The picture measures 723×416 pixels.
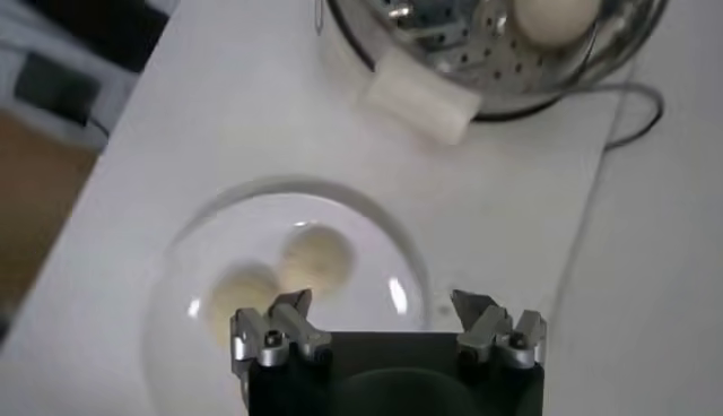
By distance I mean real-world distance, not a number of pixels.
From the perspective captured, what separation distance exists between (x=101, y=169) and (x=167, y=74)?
0.128 meters

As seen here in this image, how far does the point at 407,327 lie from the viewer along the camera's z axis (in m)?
0.434

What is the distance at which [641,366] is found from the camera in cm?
48.0

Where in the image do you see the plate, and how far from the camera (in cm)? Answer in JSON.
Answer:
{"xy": [373, 226], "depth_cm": 43.8}

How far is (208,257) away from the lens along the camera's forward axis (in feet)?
1.335

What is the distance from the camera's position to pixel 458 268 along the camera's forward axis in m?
0.455

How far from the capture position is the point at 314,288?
0.424 metres

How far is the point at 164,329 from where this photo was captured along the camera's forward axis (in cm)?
39.7

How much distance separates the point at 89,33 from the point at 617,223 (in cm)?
100.2

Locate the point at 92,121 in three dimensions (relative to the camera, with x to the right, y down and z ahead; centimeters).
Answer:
(-65.3, -21.0, 87.5)

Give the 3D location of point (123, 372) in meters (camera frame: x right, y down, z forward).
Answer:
(-0.256, 0.172, 0.388)

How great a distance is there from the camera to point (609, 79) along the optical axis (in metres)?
0.506

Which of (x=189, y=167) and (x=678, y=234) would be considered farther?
(x=678, y=234)

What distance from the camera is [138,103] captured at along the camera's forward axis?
0.410m

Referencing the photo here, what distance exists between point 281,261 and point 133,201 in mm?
173

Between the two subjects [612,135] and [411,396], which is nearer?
[411,396]

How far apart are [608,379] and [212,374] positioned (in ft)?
1.597

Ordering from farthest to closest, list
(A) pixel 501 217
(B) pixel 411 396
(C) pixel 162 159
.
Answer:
(A) pixel 501 217 > (C) pixel 162 159 > (B) pixel 411 396
